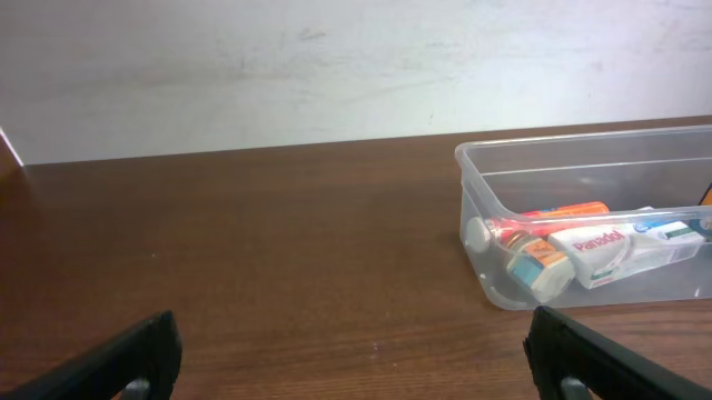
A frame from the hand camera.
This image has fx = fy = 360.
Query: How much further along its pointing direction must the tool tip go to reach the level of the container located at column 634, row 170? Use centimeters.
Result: 26.5
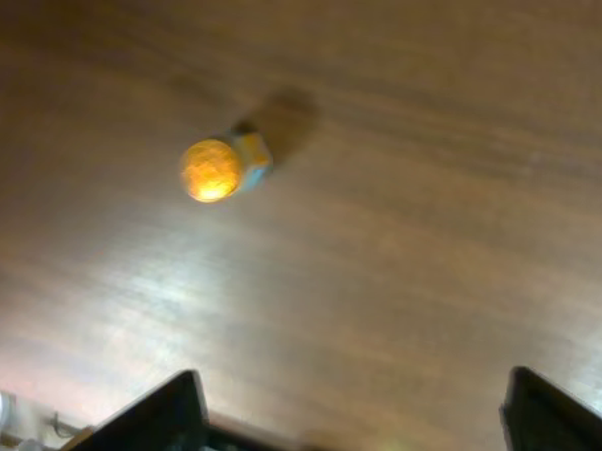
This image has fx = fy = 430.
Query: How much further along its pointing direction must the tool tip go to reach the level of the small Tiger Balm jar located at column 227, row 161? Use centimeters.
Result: 20.2
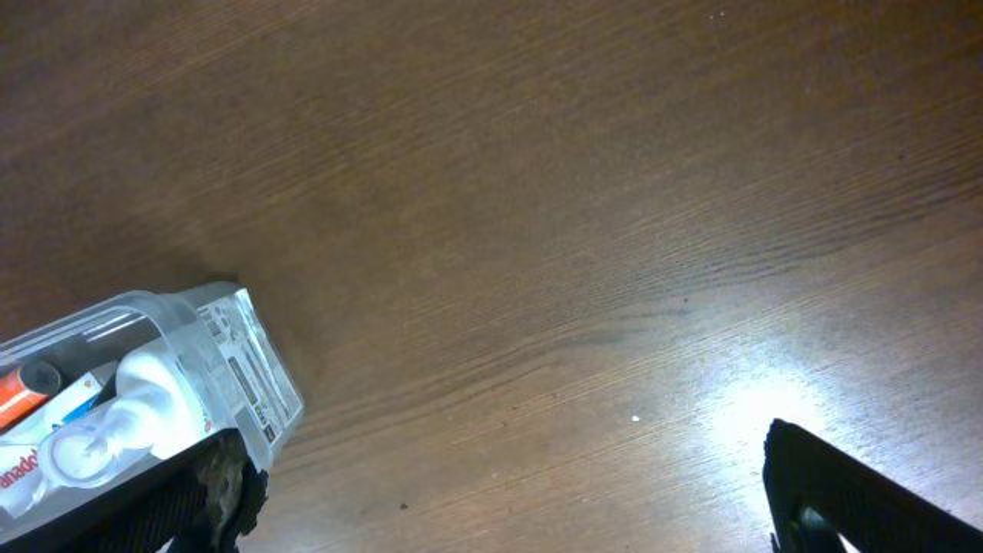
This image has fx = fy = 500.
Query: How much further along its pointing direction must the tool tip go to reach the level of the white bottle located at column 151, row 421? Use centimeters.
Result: 11.9
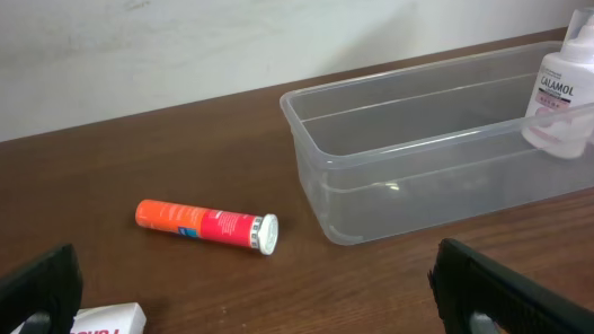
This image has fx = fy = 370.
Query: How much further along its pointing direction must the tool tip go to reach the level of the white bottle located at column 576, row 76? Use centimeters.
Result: 24.3
